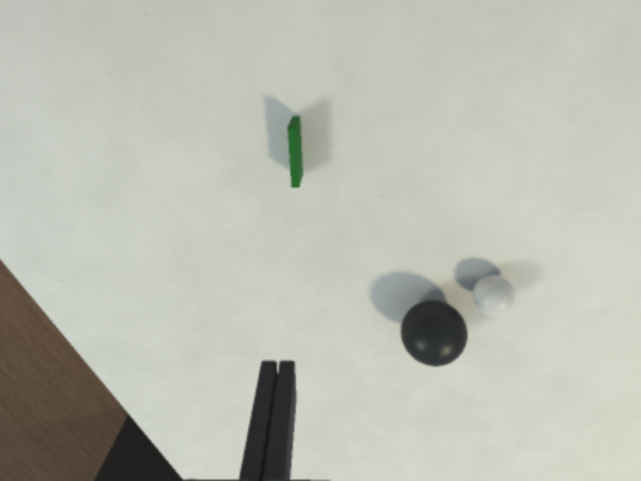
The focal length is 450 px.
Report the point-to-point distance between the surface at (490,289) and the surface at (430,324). 7 cm
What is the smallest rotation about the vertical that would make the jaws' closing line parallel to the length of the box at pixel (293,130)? 89°
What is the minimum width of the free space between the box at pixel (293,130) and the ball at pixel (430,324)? 17 cm
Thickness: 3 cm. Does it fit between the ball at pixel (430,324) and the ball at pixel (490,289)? No
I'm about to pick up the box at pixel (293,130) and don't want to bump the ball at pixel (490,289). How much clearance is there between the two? 20 cm
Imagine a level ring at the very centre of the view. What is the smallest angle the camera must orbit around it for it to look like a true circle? 32°
